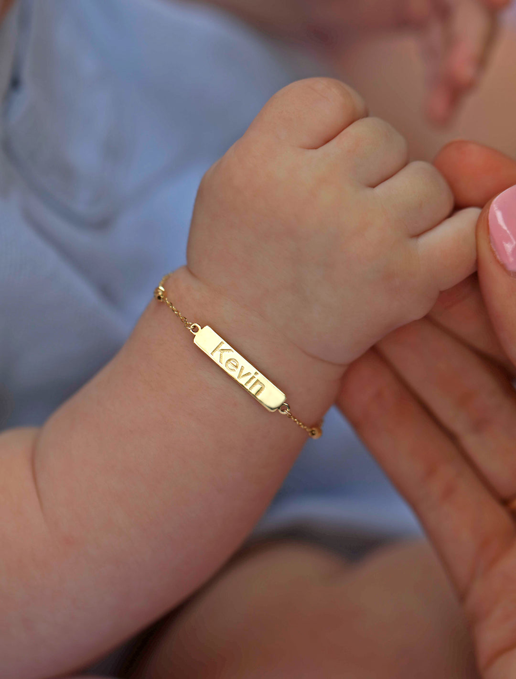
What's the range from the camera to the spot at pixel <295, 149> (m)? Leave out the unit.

0.145

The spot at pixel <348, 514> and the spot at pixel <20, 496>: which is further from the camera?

spot at pixel <348, 514>

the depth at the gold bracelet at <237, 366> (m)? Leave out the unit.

0.152

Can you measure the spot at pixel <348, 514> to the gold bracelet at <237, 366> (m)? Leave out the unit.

0.089

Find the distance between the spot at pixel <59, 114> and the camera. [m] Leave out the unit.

0.210

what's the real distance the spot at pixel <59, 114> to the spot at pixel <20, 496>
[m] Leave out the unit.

0.100

